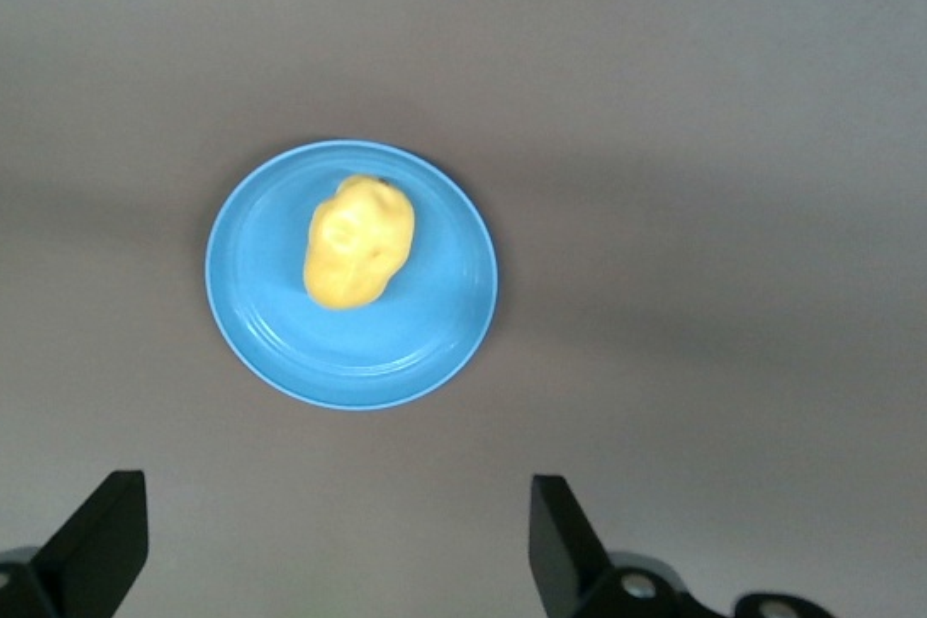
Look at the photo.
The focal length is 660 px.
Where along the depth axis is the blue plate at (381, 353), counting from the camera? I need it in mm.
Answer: 492
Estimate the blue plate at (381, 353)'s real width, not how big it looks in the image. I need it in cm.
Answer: 20.3
